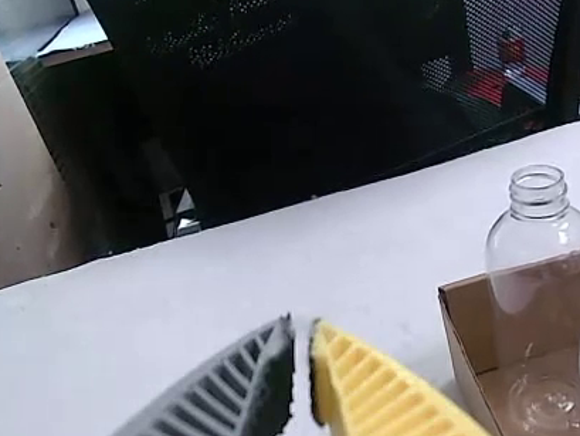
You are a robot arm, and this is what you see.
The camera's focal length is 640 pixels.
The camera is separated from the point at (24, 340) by 46.7 cm.
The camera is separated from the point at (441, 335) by 34.7 cm.
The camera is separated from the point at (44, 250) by 171.4 cm.
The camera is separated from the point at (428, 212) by 46.0 cm.
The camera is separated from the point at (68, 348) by 44.3 cm.
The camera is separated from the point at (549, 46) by 70.7 cm.
